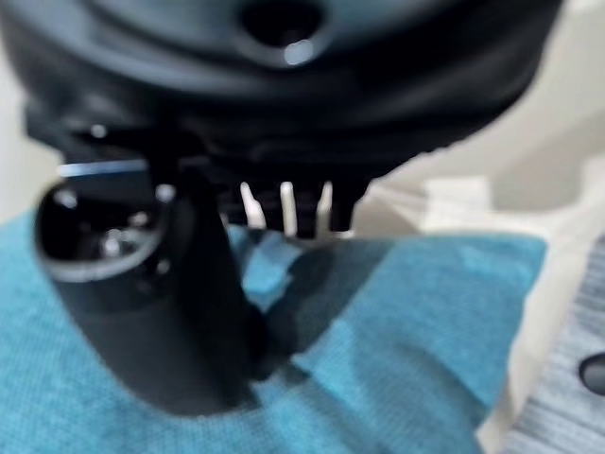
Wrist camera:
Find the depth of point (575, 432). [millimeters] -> 481 millimeters
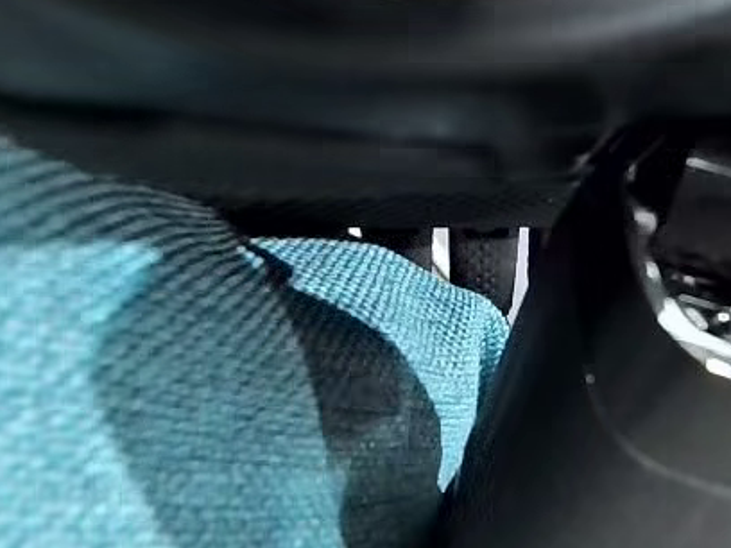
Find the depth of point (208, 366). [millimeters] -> 72 millimeters
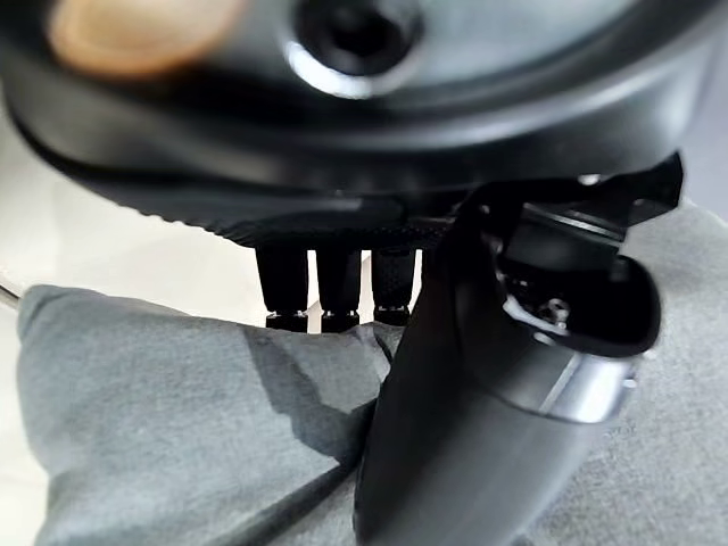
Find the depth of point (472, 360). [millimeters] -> 63 millimeters
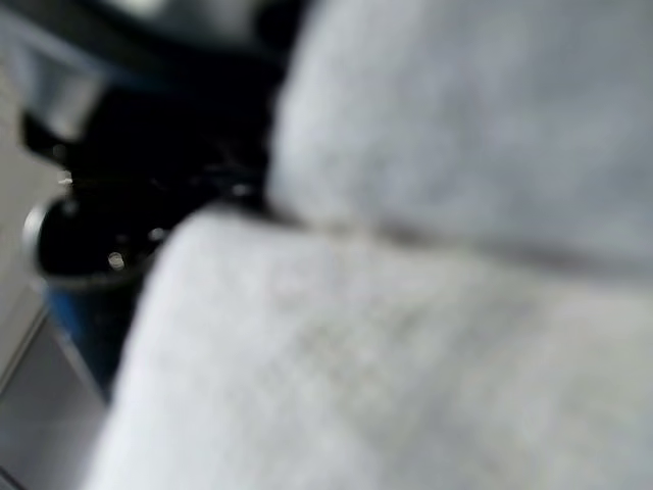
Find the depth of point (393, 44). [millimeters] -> 47 millimeters
